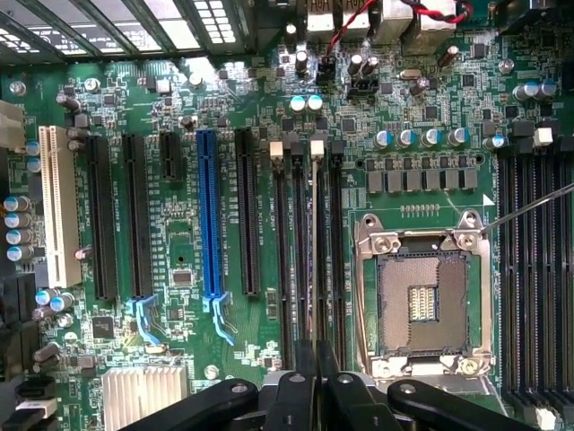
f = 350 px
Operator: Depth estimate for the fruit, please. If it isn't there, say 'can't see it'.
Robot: can't see it
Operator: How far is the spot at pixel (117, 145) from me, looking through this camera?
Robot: 19.8 centimetres.
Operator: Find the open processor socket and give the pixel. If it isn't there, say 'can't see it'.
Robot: (421, 301)
